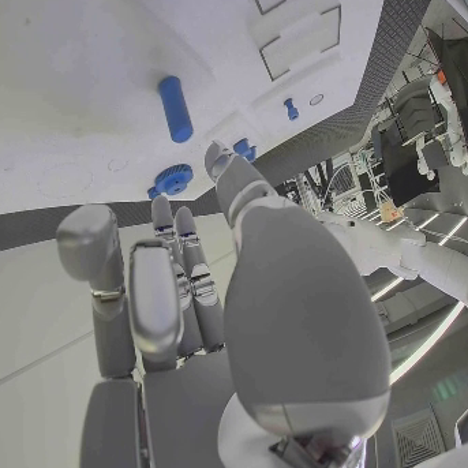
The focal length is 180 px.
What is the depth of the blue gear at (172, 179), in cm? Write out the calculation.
Real span ≈ 6.2 cm
Opposite edges: (152, 185), (192, 175)
Span in the image = √((192 − 152)² + (185 − 175)²) = 41 px
Distance from the camera = focal length × real span / span in the image = 180 × 6.2 / 41 = 27.2 cm
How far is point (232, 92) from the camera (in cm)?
16.0
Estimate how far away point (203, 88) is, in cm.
14.0
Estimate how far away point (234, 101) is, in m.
0.17
